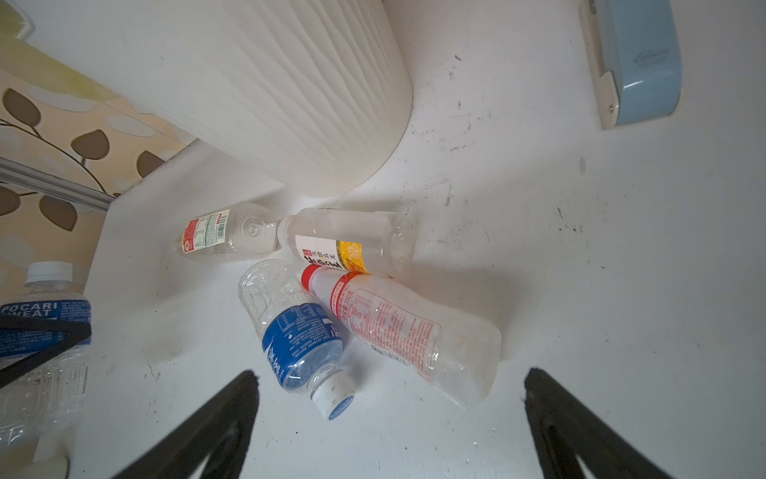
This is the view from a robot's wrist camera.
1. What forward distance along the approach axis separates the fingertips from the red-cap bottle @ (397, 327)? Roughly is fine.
8 cm
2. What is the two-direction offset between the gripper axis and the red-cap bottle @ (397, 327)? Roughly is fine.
right 1 cm / down 6 cm
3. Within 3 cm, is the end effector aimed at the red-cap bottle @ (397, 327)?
no
